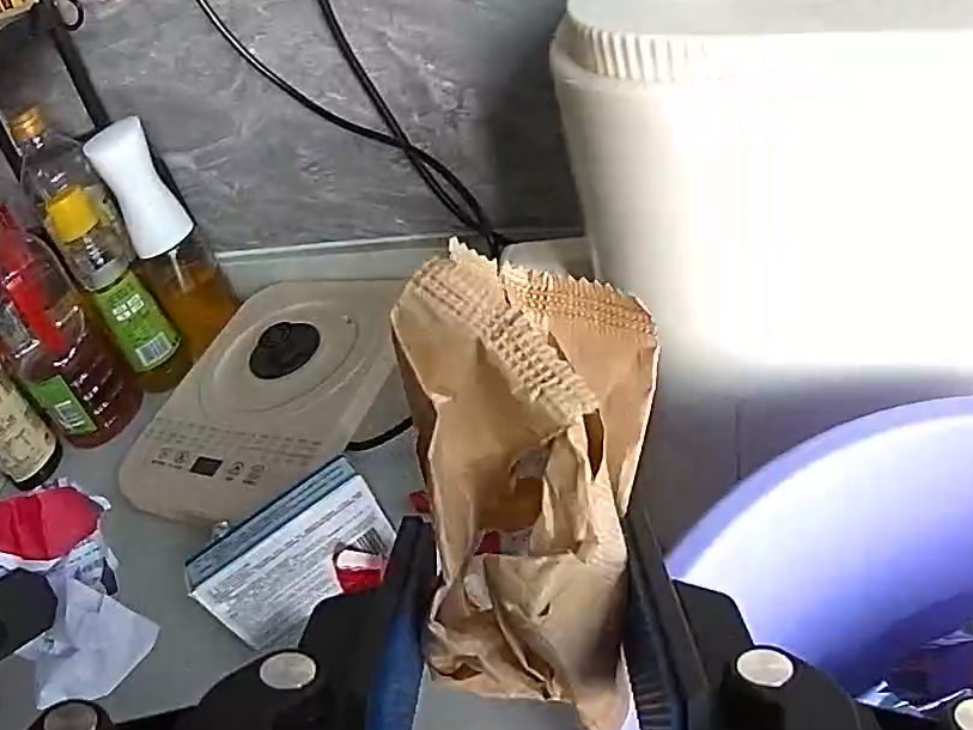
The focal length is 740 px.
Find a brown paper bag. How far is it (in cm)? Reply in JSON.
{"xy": [528, 372], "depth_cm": 11.0}
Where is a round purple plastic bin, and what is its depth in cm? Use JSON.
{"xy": [893, 524], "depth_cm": 19.0}
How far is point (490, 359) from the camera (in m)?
0.112
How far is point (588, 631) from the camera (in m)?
0.102
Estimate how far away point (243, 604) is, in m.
0.339
